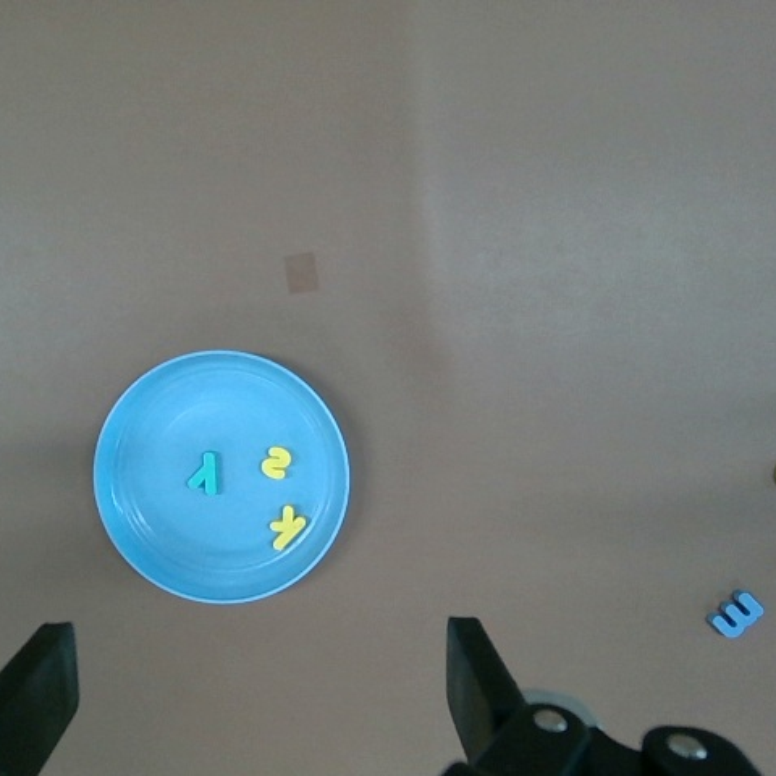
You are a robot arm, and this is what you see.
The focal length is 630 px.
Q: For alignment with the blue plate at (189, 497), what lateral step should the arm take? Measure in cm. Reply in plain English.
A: 8.2 cm to the left to line up with the blue plate at (189, 497).
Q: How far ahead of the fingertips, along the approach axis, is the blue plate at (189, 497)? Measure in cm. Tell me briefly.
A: Roughly 33.5 cm ahead of the tips.
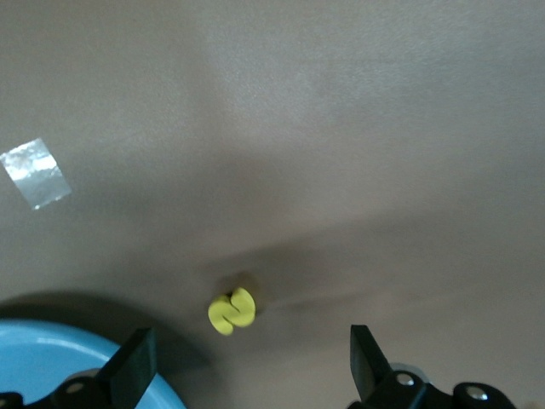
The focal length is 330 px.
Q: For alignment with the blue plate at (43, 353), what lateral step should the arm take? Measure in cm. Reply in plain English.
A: 11.7 cm to the left to line up with the blue plate at (43, 353).
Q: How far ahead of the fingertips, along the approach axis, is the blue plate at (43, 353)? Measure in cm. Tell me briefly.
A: Roughly 1.3 cm ahead of the tips.
